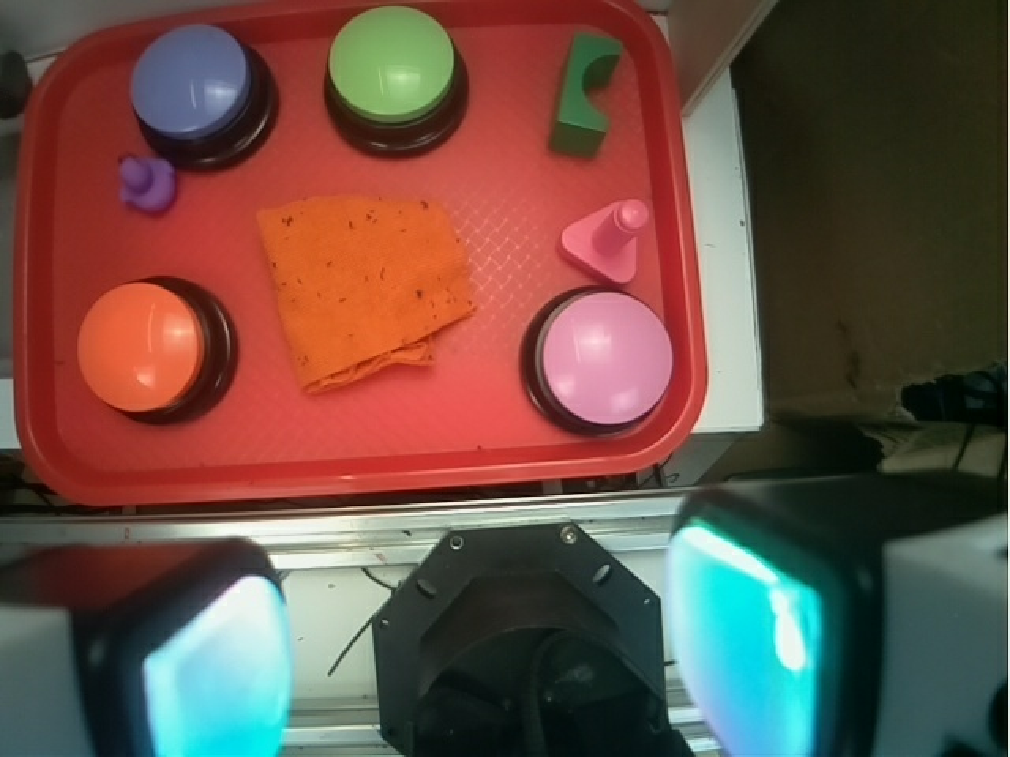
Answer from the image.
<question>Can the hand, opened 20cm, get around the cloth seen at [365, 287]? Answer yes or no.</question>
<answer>yes</answer>
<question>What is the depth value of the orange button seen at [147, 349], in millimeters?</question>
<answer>~259mm</answer>
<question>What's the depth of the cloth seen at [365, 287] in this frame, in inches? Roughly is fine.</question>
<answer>~12in</answer>
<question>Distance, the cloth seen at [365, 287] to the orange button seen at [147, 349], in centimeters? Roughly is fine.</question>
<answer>~12cm</answer>
